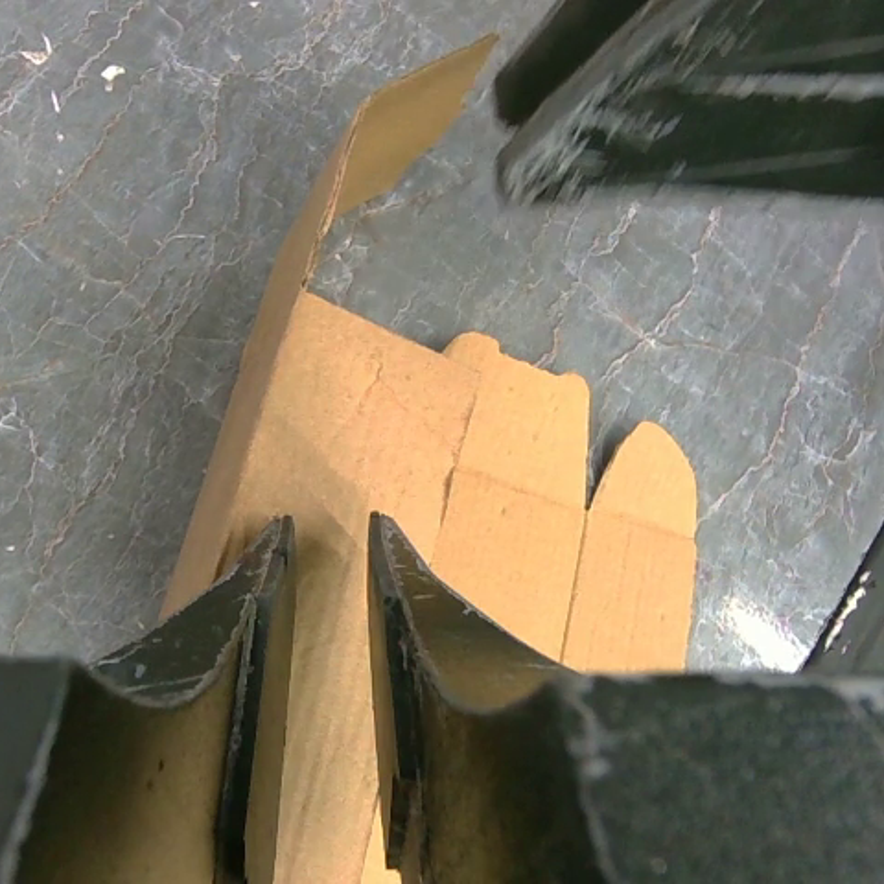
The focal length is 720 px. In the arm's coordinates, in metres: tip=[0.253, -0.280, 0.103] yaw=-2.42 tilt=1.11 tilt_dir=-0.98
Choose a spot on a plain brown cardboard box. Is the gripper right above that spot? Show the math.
Plain brown cardboard box: at (350, 422)
Spot straight below the gripper: (320, 541)
Offset right in the image ≈ 0.006 m
Offset up in the image ≈ 0.027 m
Image right, in the arm's axes = (cos(yaw), sin(yaw)) = (cos(-2.42), sin(-2.42)) = (-0.751, -0.661)
Image up, in the arm's axes = (-sin(yaw), cos(yaw)) = (0.661, -0.751)
Move = offset right * image right + offset up * image up = 0.006 * (-0.751, -0.661) + 0.027 * (0.661, -0.751) = (0.013, -0.024) m
New position = tip + move = (0.253, -0.280) + (0.013, -0.024) = (0.266, -0.304) m
Length of the move = sqrt(0.013^2 + (-0.024)^2) = 0.027 m
Lined up (within 0.02 m)? 0.027 >= 0.02, so no
